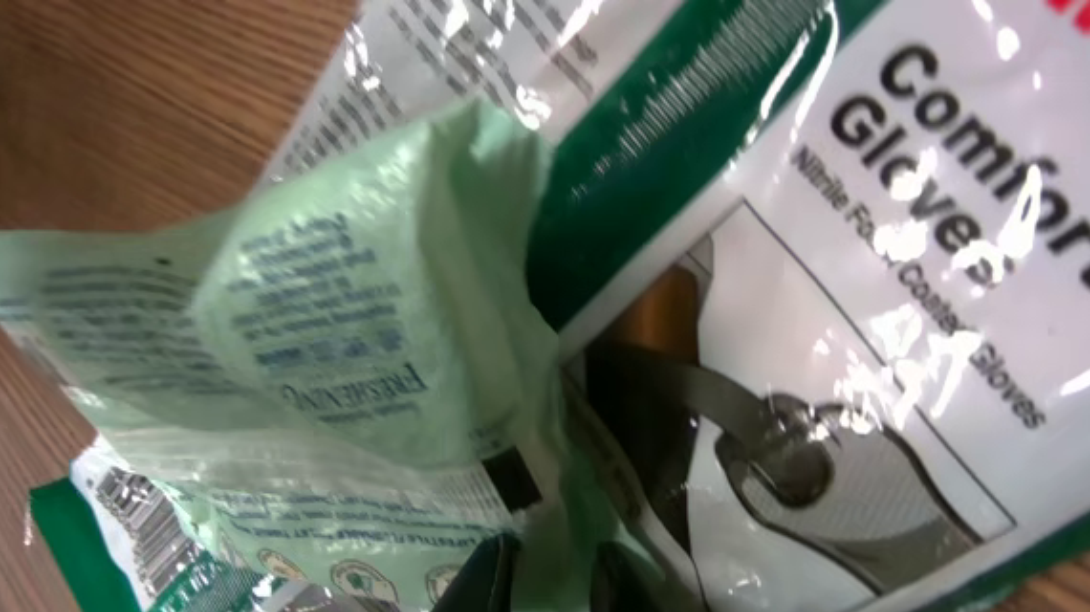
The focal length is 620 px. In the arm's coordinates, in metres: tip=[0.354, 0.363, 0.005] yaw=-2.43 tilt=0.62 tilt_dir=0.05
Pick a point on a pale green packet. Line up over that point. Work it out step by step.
Pale green packet: pixel (297, 343)
Where the gripper would land: (551, 570)
Gap right in the image ≈ -0.018 m
Gap up in the image ≈ 0.036 m
Image right, in the arm's axes = (cos(yaw), sin(yaw)) = (cos(-2.43), sin(-2.43)) = (-0.757, -0.653)
Image up, in the arm's axes = (-sin(yaw), cos(yaw)) = (0.653, -0.757)
Move = gap right × image right + gap up × image up = -0.018 × (-0.757, -0.653) + 0.036 × (0.653, -0.757) = (0.037, -0.015) m
Target = tip + move = (0.354, 0.363) + (0.037, -0.015) = (0.391, 0.348) m
Length of the move = √(0.037² + (-0.015)²) = 0.040 m
Lined up before moving (within 0.02 m)? 0.040 ≥ 0.02, so no
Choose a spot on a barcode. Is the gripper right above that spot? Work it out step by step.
Barcode: pixel (130, 498)
Where the gripper would land: (551, 570)
Gap right in the image ≈ -0.134 m
Gap up in the image ≈ -0.013 m, ignoring height (the point only appears above the landing spot because of the viewpoint)
Image right, in the arm's axes = (cos(yaw), sin(yaw)) = (cos(-2.43), sin(-2.43)) = (-0.757, -0.653)
Image up, in the arm's axes = (-sin(yaw), cos(yaw)) = (0.653, -0.757)
Move = gap right × image right + gap up × image up = -0.134 × (-0.757, -0.653) + (-0.013) × (0.653, -0.757) = (0.093, 0.097) m
Target = tip + move = (0.354, 0.363) + (0.093, 0.097) = (0.447, 0.460) m
Length of the move = √(0.093² + 0.097²) = 0.134 m
Lined up (within 0.02 m)? 0.134 ≥ 0.02, so no
